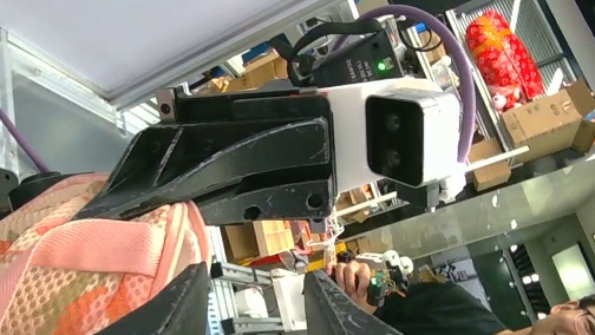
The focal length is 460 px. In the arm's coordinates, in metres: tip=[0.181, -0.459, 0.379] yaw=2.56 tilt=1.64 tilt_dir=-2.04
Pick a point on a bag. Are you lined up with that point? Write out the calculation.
Bag: pixel (26, 282)
Where the gripper would land if lowered vertically: left of the image
Offset right in the image ≈ -0.029 m (measured parallel to the ground, though from here the point appears right of the landing spot)
Offset up in the image ≈ 0.007 m
Image right, in the arm's axes = (cos(yaw), sin(yaw)) = (cos(2.56), sin(2.56)) = (-0.836, 0.549)
Image up, in the arm's axes = (-sin(yaw), cos(yaw)) = (-0.549, -0.836)
Move = offset right × image right + offset up × image up = -0.029 × (-0.836, 0.549) + 0.007 × (-0.549, -0.836) = (0.020, -0.022) m
New position = tip + move = (0.181, -0.459) + (0.020, -0.022) = (0.201, -0.481) m
Distance to move = √(0.020² + (-0.022)²) = 0.030 m
Lined up (within 0.02 m)? 0.030 ≥ 0.02, so no
